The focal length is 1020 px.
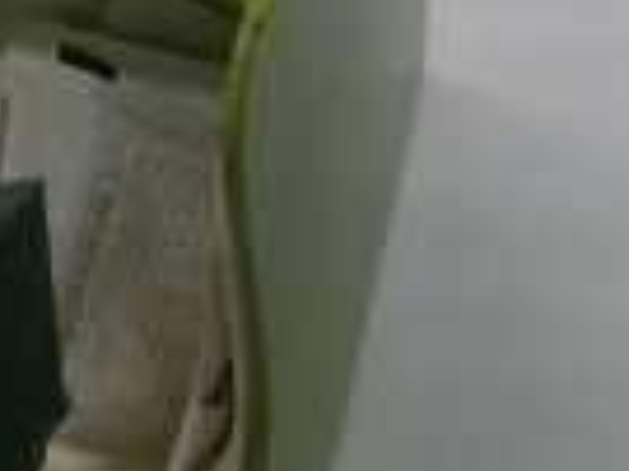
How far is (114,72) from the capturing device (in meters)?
0.155

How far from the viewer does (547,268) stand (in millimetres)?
234

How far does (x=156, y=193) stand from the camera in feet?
0.521

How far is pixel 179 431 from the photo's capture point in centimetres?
15.6

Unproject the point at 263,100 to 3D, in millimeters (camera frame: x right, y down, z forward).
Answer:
(-5, -14, 106)

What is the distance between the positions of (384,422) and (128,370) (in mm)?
72

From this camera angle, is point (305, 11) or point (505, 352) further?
point (505, 352)

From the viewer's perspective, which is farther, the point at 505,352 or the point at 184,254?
the point at 505,352

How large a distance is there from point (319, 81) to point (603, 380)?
0.381 feet

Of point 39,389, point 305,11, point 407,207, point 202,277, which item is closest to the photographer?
point 39,389

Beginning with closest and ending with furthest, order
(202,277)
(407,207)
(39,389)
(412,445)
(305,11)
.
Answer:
(39,389) → (305,11) → (202,277) → (412,445) → (407,207)

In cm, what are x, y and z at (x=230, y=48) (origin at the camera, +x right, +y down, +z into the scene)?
(-1.4, -3.2, 17.1)

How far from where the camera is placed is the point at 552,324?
22.6cm

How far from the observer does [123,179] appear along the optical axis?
0.158 m

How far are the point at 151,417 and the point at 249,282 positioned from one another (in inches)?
2.08

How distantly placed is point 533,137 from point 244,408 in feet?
0.494

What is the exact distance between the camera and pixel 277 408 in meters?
0.137

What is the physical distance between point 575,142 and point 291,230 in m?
0.147

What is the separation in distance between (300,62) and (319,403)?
0.072 metres

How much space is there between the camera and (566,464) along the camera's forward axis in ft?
0.678

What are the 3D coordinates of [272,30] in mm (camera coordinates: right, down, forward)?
(-4, -21, 104)

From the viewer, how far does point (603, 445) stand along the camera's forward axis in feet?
0.683

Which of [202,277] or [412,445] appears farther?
[412,445]
